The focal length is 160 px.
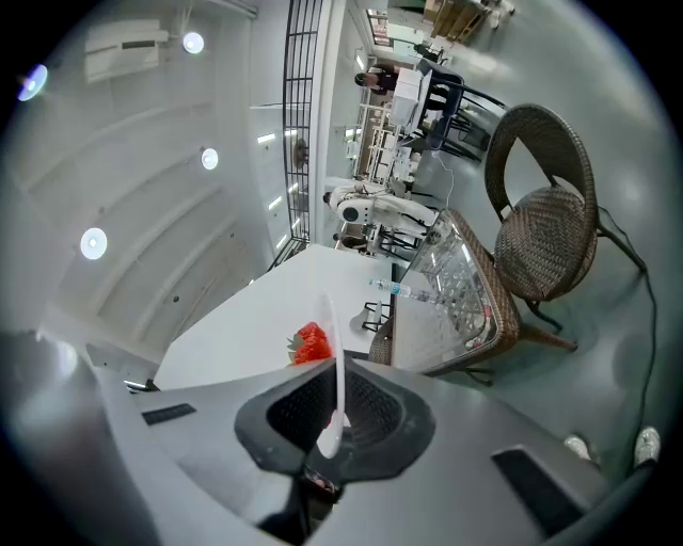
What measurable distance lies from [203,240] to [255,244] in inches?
87.63

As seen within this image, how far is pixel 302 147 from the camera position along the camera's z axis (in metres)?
3.713

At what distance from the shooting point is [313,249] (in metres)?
3.467

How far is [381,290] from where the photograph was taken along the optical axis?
9.625 ft

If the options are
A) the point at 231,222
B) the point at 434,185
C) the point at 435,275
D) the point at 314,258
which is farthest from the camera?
the point at 231,222

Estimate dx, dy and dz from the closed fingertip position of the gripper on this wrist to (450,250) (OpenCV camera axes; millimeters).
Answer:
(384, -147, 387)

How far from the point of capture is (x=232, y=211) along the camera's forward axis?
4.767 meters

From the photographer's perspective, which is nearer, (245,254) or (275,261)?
(275,261)

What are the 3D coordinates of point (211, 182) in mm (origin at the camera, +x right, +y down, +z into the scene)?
(-3938, -2855, 3669)

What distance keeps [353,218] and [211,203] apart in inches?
193.09

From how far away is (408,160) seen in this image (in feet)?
10.589

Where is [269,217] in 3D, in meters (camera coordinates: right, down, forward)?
(-3.058, -2.535, 6.217)

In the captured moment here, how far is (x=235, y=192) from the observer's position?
4461mm

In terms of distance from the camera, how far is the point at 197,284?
4166mm

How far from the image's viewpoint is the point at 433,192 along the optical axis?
213.3 centimetres

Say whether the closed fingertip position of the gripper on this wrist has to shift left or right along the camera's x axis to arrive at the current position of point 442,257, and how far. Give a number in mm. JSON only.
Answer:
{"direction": "right", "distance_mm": 385}

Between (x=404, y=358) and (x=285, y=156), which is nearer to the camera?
(x=404, y=358)

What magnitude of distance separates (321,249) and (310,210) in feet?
6.238

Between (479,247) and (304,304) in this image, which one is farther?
(304,304)

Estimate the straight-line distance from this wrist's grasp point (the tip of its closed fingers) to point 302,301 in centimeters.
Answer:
262.8

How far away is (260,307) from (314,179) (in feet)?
11.337

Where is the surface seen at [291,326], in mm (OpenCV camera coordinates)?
(-763, 757, 2332)

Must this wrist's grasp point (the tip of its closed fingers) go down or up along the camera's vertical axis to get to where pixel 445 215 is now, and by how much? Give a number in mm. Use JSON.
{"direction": "up", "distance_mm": 299}

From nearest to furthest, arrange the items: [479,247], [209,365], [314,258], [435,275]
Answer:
[479,247] < [435,275] < [209,365] < [314,258]

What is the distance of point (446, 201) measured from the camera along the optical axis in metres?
1.704

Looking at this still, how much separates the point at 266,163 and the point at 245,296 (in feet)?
17.220

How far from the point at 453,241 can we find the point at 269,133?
709.8 centimetres
